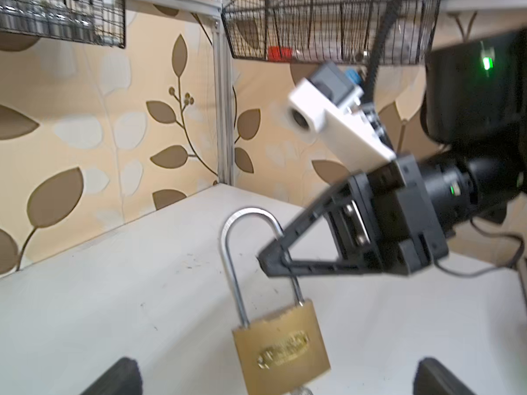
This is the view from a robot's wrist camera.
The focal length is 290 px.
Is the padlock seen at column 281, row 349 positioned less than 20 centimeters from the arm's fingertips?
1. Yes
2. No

1. Yes

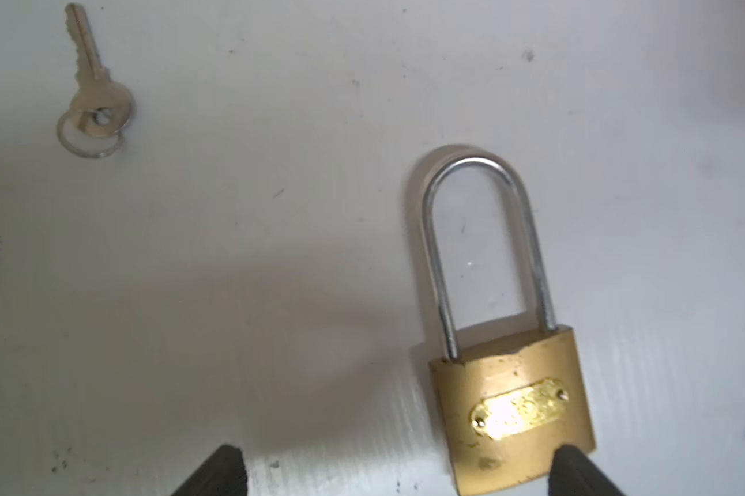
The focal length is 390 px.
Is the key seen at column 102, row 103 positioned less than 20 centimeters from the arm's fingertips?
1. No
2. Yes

2. Yes

